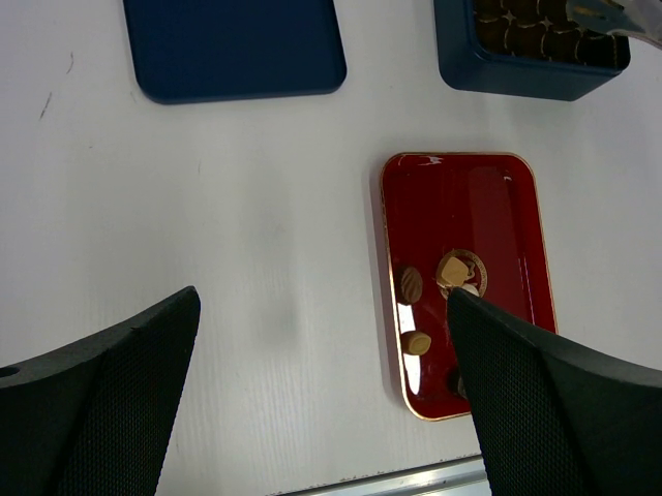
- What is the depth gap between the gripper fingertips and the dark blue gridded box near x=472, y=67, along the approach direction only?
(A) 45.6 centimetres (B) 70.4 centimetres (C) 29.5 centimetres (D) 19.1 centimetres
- (C) 29.5 centimetres
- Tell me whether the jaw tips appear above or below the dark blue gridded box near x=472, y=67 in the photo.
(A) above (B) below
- (B) below
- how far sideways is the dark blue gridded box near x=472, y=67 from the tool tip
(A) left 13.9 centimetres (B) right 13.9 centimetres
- (B) right 13.9 centimetres
